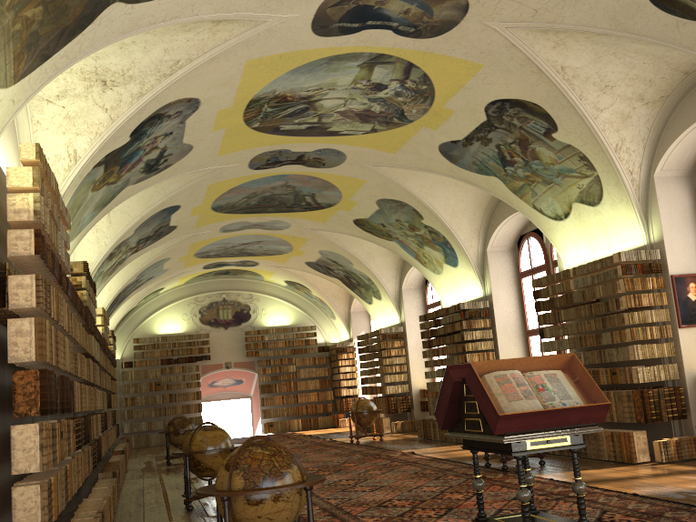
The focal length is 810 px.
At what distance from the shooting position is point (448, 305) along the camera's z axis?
84.2 ft

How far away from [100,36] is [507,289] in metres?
15.8

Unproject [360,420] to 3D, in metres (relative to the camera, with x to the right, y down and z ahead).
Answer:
(0.41, 5.11, 25.94)

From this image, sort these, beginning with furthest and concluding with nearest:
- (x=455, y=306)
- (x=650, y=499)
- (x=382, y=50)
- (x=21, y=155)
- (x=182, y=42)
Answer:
(x=455, y=306) → (x=382, y=50) → (x=182, y=42) → (x=650, y=499) → (x=21, y=155)

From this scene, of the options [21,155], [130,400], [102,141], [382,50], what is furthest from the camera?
[130,400]

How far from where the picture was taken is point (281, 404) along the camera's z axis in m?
37.6

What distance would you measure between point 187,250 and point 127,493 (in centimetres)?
1293

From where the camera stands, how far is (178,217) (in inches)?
903

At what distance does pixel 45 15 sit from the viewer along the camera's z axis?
774cm

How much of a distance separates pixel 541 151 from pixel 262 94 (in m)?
5.80

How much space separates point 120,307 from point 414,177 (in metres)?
18.7

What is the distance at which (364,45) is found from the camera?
13648 mm

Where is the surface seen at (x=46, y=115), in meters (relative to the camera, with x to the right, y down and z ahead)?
(-4.52, -2.18, 12.13)

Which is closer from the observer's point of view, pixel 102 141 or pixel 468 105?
pixel 102 141

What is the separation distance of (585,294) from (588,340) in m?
0.93

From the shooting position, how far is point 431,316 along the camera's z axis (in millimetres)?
24730

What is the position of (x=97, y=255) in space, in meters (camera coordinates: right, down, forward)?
(-6.22, -0.13, 20.17)

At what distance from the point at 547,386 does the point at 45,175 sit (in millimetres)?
6165

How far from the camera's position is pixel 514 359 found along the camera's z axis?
8683mm

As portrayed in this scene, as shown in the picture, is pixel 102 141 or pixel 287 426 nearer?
pixel 102 141

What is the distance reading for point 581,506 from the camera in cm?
831

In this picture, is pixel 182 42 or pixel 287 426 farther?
pixel 287 426

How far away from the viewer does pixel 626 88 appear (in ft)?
46.7
